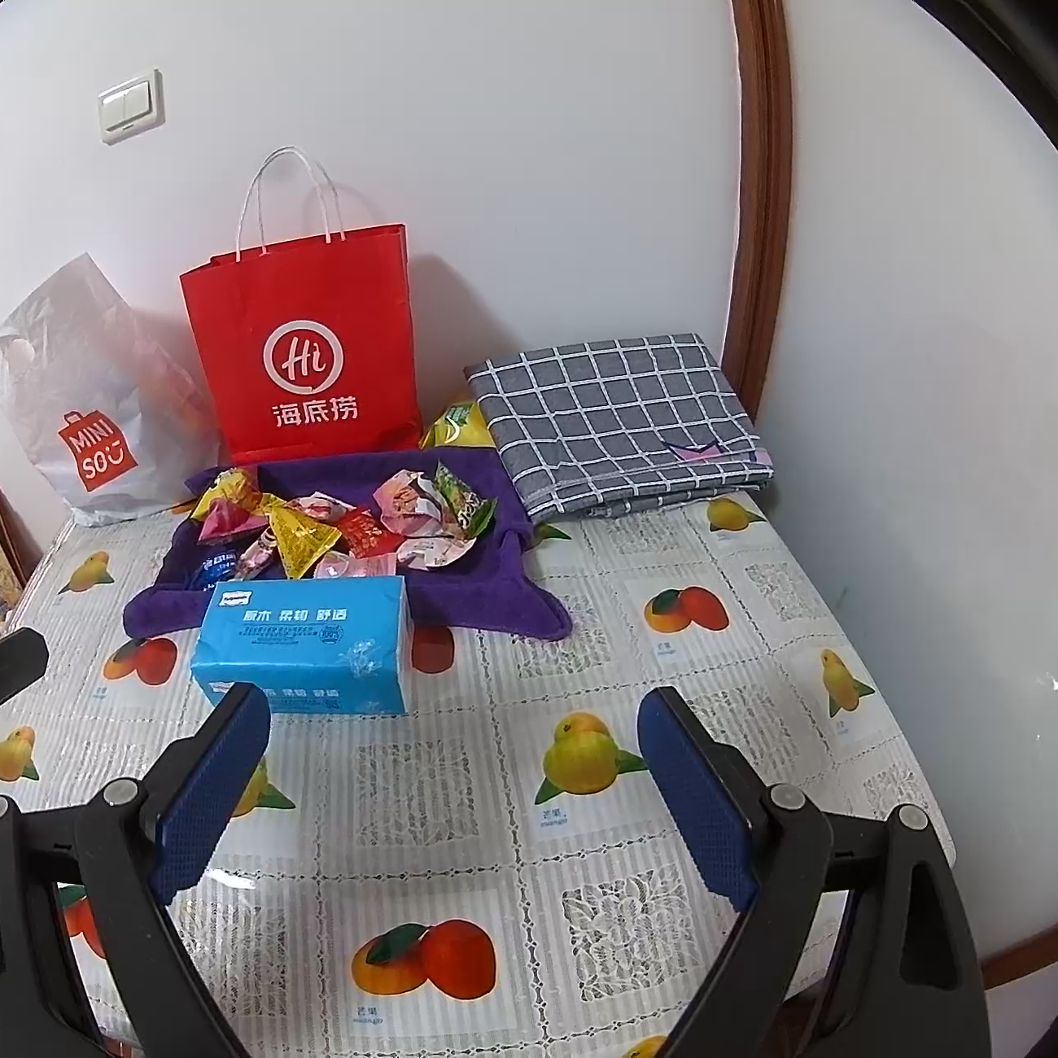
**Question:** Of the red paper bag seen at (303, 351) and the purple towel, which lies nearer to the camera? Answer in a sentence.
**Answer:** Weighing the red paper bag seen at (303, 351) against the purple towel for camera distance, the nearer is the purple towel.

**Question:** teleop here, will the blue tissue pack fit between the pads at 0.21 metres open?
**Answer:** yep

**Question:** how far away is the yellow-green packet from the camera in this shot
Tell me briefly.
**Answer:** The depth of the yellow-green packet is 0.557 metres.

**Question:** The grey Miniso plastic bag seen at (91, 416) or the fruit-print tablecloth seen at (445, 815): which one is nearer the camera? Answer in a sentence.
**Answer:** Measured from the camera, the closer of the grey Miniso plastic bag seen at (91, 416) and the fruit-print tablecloth is the fruit-print tablecloth.

